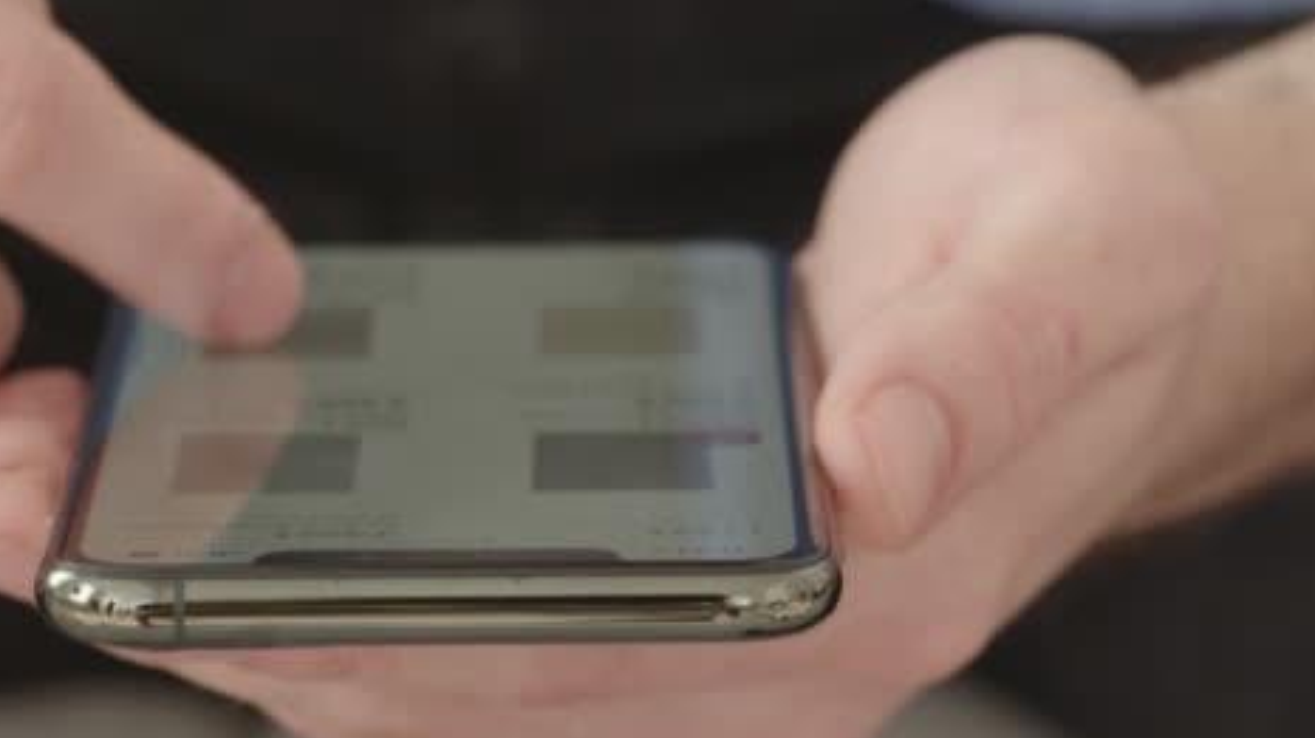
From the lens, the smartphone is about 31.5 cm away.
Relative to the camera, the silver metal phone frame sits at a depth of 28.9 cm.
